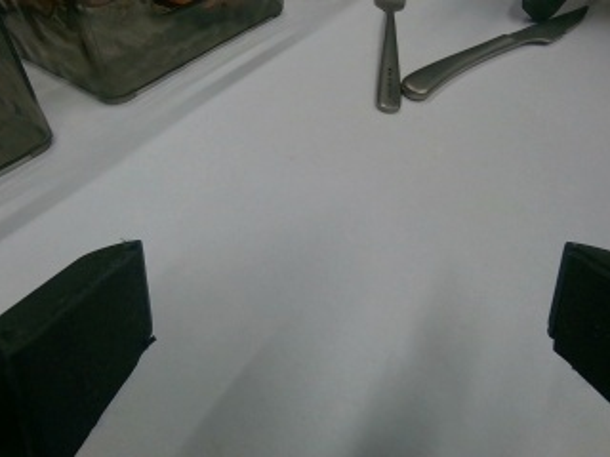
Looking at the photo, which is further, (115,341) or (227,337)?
(227,337)

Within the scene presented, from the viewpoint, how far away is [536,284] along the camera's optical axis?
15.6cm

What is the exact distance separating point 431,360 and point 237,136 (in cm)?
13.2

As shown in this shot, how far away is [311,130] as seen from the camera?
0.206m

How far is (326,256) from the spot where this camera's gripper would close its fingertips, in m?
0.046

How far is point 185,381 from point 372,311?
0.065 meters

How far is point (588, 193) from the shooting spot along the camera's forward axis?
0.191 metres

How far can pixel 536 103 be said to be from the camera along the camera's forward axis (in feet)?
0.778

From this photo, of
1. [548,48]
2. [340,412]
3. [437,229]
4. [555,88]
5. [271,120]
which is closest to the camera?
[340,412]

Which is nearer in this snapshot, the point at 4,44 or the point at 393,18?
the point at 4,44

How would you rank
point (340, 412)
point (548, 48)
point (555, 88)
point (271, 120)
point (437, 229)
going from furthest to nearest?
point (548, 48)
point (555, 88)
point (271, 120)
point (437, 229)
point (340, 412)

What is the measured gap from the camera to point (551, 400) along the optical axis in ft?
0.419

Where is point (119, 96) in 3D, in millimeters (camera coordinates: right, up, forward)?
(-92, 66, 204)

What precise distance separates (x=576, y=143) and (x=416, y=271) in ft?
0.435

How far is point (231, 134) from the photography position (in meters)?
0.200

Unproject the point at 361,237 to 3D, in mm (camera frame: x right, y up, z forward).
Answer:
(22, -3, 165)

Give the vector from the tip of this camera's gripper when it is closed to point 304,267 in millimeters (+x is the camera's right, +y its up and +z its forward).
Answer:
(-13, -8, 41)

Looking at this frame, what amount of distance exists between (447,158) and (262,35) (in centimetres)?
14.7

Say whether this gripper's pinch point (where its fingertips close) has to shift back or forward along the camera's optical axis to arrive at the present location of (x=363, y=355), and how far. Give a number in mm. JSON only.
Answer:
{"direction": "forward", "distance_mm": 21}

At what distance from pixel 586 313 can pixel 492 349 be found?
73 mm

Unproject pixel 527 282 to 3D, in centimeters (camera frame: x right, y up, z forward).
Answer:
(8.5, -2.1, 15.6)

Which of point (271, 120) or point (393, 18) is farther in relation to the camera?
point (393, 18)

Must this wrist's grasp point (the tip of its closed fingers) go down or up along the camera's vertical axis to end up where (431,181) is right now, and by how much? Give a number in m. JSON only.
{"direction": "up", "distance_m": 0.028}

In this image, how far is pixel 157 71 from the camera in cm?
21.6

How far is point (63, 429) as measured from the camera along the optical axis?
0.064 m

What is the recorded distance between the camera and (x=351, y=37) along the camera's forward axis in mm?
272

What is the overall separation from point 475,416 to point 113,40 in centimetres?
20.8
